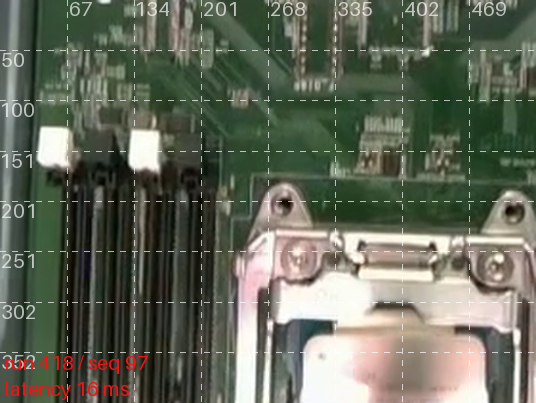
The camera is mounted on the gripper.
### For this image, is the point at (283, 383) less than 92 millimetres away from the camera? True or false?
False

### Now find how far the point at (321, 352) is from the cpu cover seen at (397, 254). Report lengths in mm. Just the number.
29

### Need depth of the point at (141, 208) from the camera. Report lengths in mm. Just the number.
187

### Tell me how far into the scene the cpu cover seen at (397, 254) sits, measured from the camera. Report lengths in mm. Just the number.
177

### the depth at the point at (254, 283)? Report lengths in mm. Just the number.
185

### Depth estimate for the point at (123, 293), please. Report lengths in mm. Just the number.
190

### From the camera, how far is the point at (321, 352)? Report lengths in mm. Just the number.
179

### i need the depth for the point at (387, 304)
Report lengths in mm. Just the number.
178

